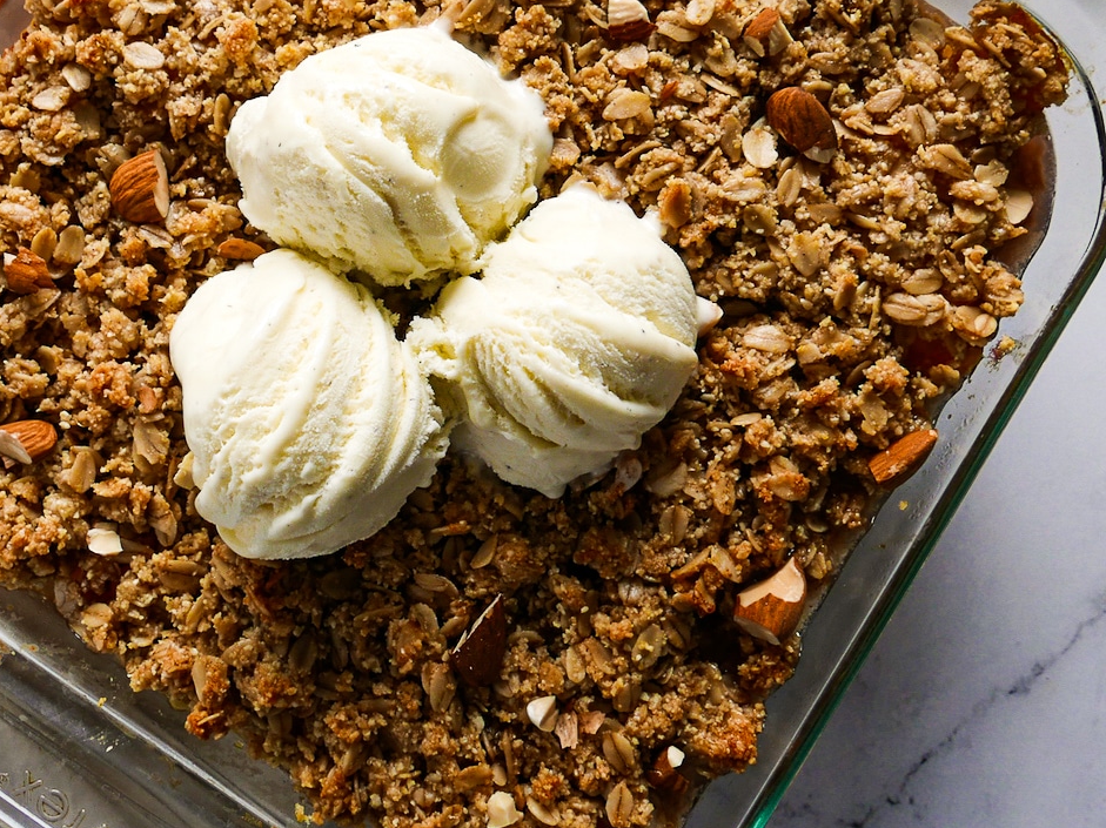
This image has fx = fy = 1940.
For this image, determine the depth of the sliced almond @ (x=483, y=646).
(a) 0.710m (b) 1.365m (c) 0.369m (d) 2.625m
c
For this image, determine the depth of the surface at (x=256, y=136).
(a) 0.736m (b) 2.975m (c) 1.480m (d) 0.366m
d
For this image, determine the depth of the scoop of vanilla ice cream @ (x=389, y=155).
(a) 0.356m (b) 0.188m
a
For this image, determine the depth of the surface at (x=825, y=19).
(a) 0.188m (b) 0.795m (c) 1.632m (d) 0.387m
d
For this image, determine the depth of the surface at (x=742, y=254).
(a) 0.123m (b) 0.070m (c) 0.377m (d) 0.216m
c
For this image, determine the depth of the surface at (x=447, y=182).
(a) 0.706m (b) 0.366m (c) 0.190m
b
